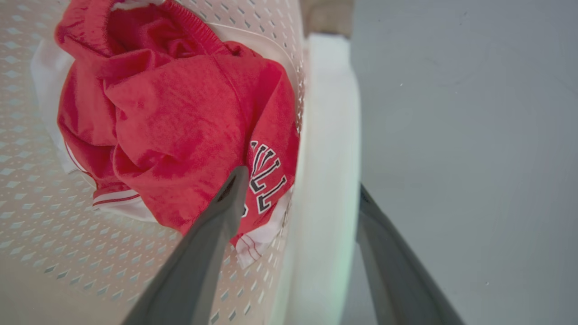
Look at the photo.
1. Is the surface at [461, 288] located more distant from the camera compared to the surface at [141, 46]?
yes
2. Could you estimate how far the surface at [119, 64] is from the camera, in m? Roughly is fine.
Approximately 0.16 meters.
3. Is the surface at [398, 198] nearer the camera than the surface at [102, 303], or is it the reverse?
The surface at [102, 303] sits closer.
4. In this picture, how far from the camera is the surface at [122, 169], in m? Roughly is fine.
Around 0.17 meters.
